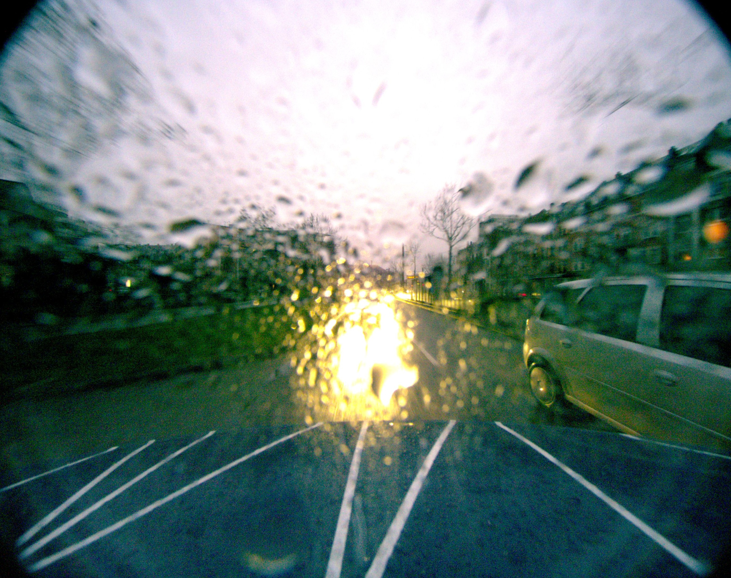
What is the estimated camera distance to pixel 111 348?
20.1ft

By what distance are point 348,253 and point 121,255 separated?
1847 cm

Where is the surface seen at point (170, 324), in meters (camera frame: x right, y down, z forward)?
(-7.58, 1.26, 9.91)

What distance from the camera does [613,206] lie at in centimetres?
3922

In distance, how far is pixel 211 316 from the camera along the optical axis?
1238 centimetres

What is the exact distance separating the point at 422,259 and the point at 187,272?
26.3 m

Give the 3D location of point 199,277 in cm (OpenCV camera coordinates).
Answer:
(-1874, -164, 2875)

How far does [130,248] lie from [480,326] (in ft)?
74.9

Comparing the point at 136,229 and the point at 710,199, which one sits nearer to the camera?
the point at 136,229

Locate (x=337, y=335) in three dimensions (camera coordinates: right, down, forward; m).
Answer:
(-1.13, 1.66, 9.86)

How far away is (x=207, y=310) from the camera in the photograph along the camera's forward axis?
53.1ft

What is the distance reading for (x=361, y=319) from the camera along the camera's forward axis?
1186 centimetres

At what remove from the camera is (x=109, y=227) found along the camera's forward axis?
700 inches

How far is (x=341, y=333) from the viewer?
11764 millimetres

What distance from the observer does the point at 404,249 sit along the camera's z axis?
38.4 metres

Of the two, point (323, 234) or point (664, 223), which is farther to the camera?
point (664, 223)

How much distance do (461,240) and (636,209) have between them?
124 feet

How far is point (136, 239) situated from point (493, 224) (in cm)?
2429

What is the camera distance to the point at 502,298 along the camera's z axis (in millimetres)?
31850

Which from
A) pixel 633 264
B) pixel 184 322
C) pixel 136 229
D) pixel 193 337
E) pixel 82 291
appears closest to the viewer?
pixel 193 337

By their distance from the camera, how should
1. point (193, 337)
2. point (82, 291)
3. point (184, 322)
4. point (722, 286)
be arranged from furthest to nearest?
point (722, 286), point (82, 291), point (184, 322), point (193, 337)

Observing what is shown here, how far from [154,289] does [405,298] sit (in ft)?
88.4

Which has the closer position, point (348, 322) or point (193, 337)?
point (193, 337)
